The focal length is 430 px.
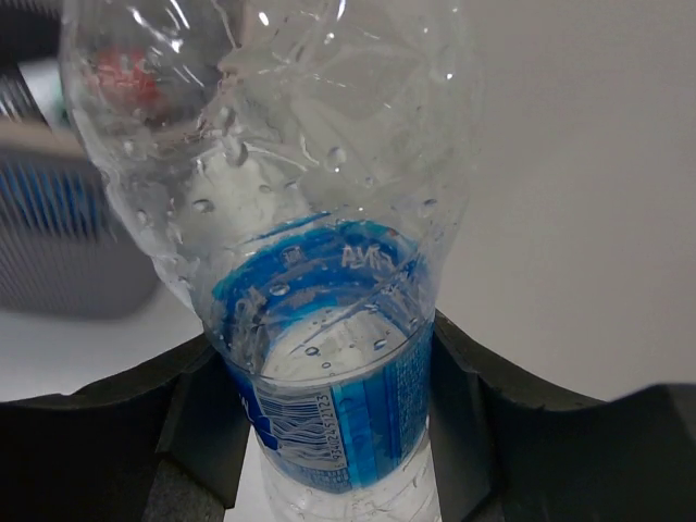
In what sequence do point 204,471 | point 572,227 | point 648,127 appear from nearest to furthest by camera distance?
1. point 204,471
2. point 648,127
3. point 572,227

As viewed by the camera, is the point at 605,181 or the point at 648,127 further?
the point at 605,181

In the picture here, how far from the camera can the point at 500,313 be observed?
1.440ft

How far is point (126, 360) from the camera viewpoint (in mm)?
454

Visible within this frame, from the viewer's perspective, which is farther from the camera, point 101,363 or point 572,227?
point 101,363

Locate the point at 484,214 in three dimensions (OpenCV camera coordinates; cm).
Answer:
(12.5, -4.3, 42.1)

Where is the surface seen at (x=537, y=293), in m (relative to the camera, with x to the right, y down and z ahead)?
(0.168, 0.033, 0.398)

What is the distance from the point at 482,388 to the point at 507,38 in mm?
364

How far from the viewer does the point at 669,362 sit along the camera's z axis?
12.72 inches

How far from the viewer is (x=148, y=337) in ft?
1.558

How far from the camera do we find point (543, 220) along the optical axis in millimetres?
374

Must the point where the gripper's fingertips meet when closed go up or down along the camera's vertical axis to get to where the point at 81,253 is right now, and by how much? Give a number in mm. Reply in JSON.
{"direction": "up", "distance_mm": 22}

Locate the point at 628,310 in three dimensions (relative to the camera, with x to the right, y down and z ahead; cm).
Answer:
(21.5, 4.2, 33.7)

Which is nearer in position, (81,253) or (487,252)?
(81,253)

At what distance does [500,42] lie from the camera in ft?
1.187

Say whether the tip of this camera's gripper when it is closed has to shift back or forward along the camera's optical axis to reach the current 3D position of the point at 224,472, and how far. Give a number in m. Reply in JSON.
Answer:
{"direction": "back", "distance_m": 0.047}

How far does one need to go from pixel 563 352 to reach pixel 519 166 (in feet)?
0.577

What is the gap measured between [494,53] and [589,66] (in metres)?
0.085

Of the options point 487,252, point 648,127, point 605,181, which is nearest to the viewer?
point 648,127

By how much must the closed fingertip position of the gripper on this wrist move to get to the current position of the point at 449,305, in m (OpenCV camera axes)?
(0.112, 0.035, 0.344)

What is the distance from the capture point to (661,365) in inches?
12.90

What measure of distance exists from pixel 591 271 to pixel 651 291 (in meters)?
0.046

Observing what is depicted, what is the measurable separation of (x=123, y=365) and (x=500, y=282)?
0.404m

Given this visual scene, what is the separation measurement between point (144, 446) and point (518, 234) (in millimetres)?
383

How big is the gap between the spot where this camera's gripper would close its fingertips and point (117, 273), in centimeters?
28.8

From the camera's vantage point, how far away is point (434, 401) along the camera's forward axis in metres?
0.116

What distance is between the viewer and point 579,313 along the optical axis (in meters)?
0.371
